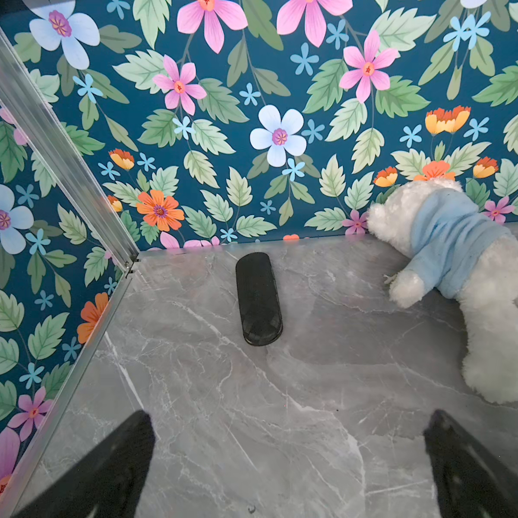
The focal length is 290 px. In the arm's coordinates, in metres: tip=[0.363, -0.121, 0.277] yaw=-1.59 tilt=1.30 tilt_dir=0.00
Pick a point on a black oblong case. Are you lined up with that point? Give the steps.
Black oblong case: pixel (259, 298)
Where the gripper would land if lowered vertically: below the picture
Error right in the picture ≈ -0.073 m
Error up in the picture ≈ 0.245 m
Picture right, in the arm's axes = (cos(yaw), sin(yaw)) = (cos(-1.59), sin(-1.59)) = (-0.019, -1.000)
Picture up, in the arm's axes = (-sin(yaw), cos(yaw)) = (1.000, -0.019)
Move = error right * picture right + error up * picture up = -0.073 * (-0.019, -1.000) + 0.245 * (1.000, -0.019) = (0.246, 0.068) m
Goal = tip + move = (0.363, -0.121) + (0.246, 0.068) = (0.609, -0.053) m
Distance to move = sqrt(0.246^2 + 0.068^2) = 0.255 m
Lined up (within 0.02 m)? 0.255 >= 0.02, so no
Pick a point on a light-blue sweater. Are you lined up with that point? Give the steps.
Light-blue sweater: pixel (466, 266)
Where the gripper would land if lowered vertically: below the picture
Error right in the picture ≈ 0.195 m
Error up in the picture ≈ 0.216 m
Picture right, in the arm's axes = (cos(yaw), sin(yaw)) = (cos(-1.59), sin(-1.59)) = (-0.019, -1.000)
Picture up, in the arm's axes = (-sin(yaw), cos(yaw)) = (1.000, -0.019)
Move = error right * picture right + error up * picture up = 0.195 * (-0.019, -1.000) + 0.216 * (1.000, -0.019) = (0.212, -0.199) m
Goal = tip + move = (0.363, -0.121) + (0.212, -0.199) = (0.575, -0.320) m
Distance to move = sqrt(0.212^2 + (-0.199)^2) = 0.291 m
Lined up (within 0.02 m)? 0.291 >= 0.02, so no
